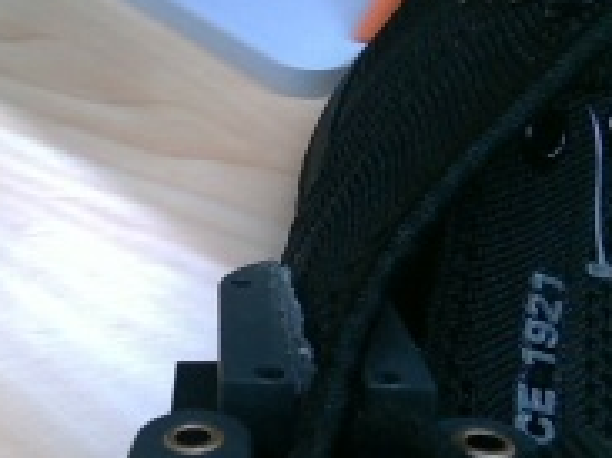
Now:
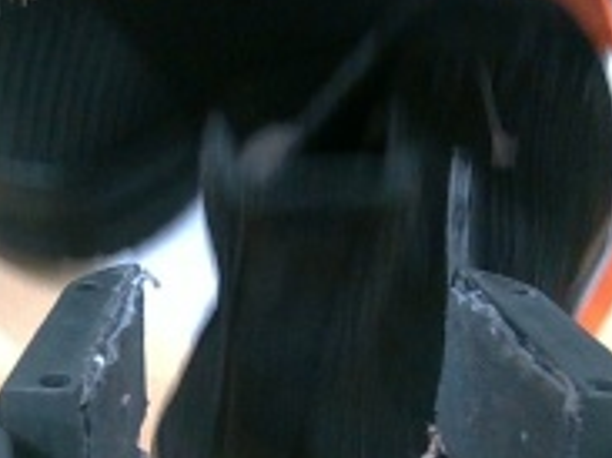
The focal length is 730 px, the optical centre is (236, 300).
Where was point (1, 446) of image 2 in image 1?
on the gripper
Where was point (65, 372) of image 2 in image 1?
on the gripper
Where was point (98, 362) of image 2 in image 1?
on the gripper
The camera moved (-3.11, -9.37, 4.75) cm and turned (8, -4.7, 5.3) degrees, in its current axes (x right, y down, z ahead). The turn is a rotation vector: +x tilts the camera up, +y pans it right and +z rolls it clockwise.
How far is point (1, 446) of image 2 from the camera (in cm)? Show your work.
Match in image 1: it moves with the camera, so can't triangulate
Depth ~ 7.0 cm
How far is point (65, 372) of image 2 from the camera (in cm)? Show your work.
Match in image 1: it moves with the camera, so can't triangulate
Depth ~ 7.8 cm
